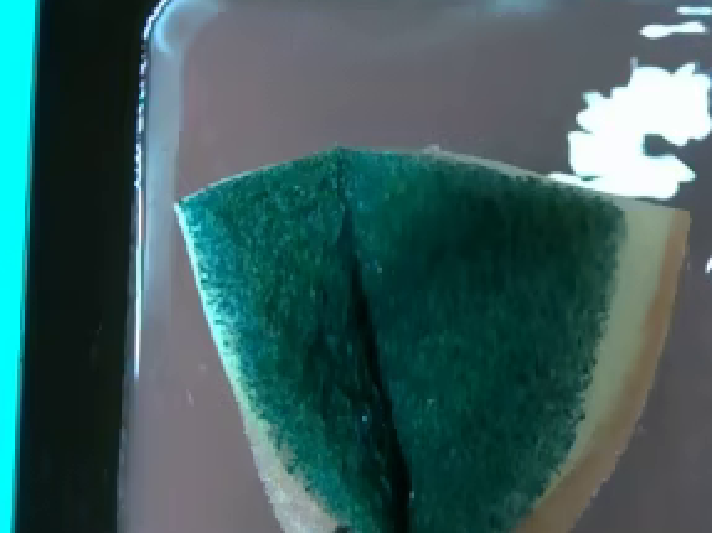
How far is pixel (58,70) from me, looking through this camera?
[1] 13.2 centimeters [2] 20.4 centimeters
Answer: [2] 20.4 centimeters
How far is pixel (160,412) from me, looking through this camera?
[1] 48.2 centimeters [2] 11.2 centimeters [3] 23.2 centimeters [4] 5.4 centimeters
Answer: [3] 23.2 centimeters
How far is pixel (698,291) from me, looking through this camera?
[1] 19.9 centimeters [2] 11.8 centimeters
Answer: [1] 19.9 centimeters
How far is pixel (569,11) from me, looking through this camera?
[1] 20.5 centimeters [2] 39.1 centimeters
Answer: [1] 20.5 centimeters
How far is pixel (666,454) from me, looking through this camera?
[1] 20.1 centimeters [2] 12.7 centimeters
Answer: [1] 20.1 centimeters
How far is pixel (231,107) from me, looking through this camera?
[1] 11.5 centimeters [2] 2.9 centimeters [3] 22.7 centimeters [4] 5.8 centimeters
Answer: [3] 22.7 centimeters
